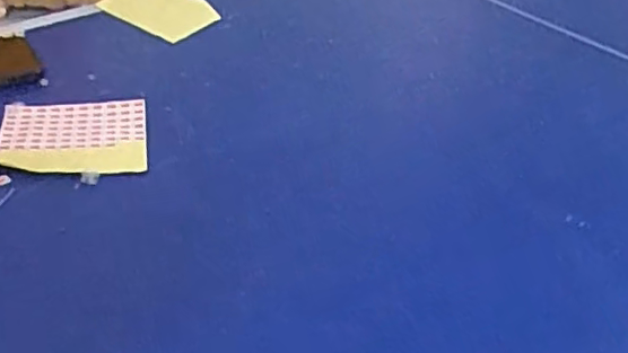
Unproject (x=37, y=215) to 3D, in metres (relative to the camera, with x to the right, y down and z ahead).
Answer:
(-0.204, 0.029, 0.507)

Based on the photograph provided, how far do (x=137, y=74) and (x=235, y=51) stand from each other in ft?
0.36

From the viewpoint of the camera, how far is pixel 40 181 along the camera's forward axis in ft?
1.73

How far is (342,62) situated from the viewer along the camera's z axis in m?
0.72

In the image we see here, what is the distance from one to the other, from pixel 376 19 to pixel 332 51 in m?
0.07

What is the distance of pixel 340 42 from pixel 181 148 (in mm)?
261

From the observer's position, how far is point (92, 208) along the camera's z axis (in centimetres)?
52.5

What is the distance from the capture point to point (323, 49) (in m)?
0.75

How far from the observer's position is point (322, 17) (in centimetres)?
79.4

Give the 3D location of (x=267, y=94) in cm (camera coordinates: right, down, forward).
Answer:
(-4.5, -7.9, 65.8)

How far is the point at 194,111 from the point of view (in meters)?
0.64

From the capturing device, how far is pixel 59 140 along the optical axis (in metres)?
0.57

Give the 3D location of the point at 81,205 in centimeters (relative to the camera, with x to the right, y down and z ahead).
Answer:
(-17.6, 2.2, 52.3)

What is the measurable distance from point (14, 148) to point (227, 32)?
28.5 centimetres

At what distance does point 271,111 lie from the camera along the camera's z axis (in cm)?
63.3

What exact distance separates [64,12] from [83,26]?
4.0 cm

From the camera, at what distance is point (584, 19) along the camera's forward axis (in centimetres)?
97.5
